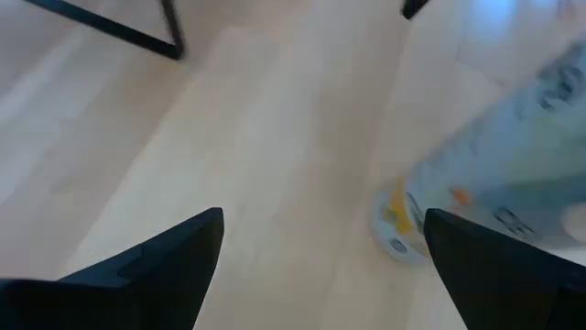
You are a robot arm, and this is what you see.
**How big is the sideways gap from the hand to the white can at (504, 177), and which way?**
Right: 6.6cm

